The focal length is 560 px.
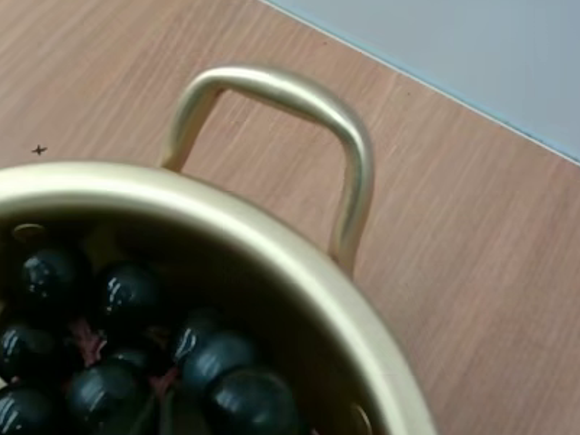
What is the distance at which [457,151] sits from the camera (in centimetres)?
23.4

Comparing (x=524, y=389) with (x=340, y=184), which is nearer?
(x=524, y=389)

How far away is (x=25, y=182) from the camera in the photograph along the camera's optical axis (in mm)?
127

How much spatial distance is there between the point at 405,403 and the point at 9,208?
9.8cm

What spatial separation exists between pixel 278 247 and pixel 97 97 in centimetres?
14.8

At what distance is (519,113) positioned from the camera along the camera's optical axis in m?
0.244

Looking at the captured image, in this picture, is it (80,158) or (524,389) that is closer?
(524,389)

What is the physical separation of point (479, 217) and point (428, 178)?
24 mm

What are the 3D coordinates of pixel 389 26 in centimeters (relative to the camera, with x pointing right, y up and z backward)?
(4.3, 8.3, -26.0)

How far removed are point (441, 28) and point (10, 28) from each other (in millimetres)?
191

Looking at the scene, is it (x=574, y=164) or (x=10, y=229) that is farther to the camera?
(x=574, y=164)

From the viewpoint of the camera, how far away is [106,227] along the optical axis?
0.426 feet

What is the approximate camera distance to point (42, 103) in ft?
0.750

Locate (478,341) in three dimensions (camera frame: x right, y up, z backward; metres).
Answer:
(0.065, -0.044, -0.200)

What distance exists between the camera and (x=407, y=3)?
26.7 centimetres

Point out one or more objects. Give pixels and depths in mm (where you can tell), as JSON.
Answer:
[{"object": "grapes", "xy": [107, 390]}, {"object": "pot", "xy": [404, 405], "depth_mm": 109}]

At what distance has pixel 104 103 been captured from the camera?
231 millimetres

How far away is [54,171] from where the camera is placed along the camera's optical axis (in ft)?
0.420
